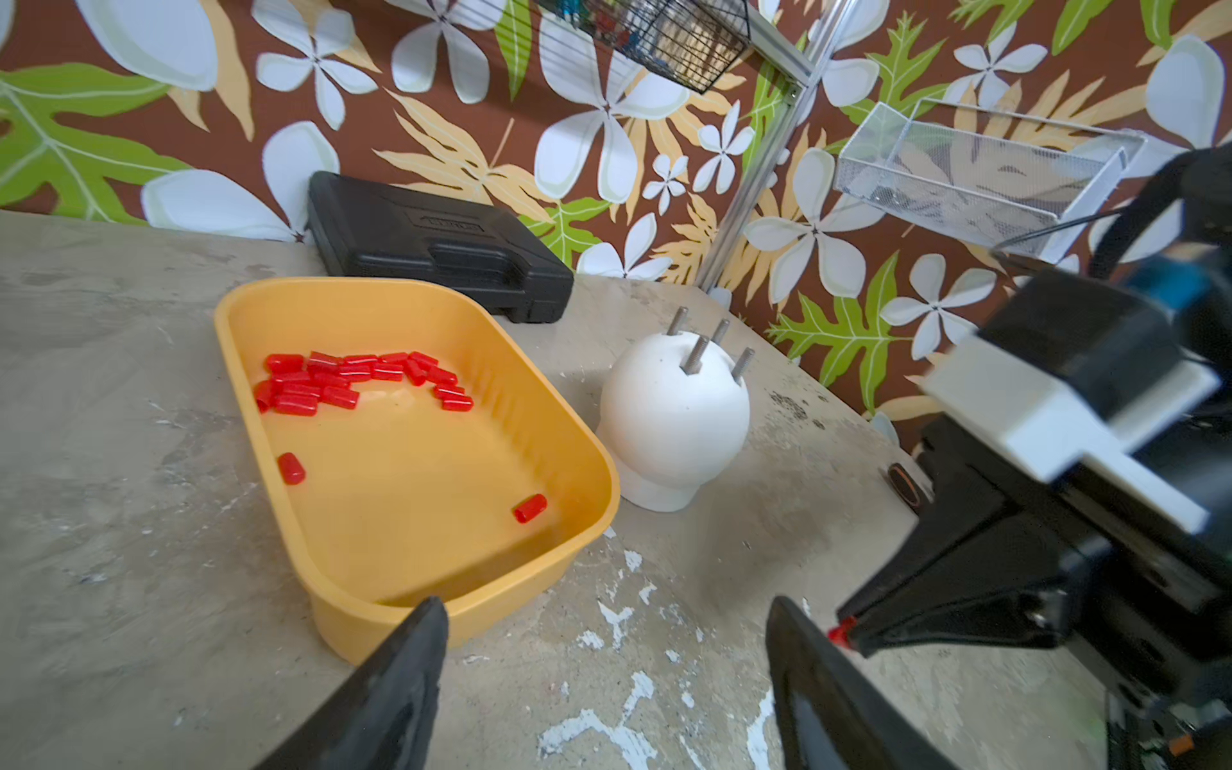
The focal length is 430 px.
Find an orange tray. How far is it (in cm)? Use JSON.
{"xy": [400, 527], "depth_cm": 24.8}
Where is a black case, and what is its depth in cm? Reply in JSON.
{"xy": [387, 231], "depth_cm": 39.1}
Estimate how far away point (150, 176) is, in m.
0.386
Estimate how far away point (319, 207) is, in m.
0.403
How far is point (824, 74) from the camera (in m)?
0.759
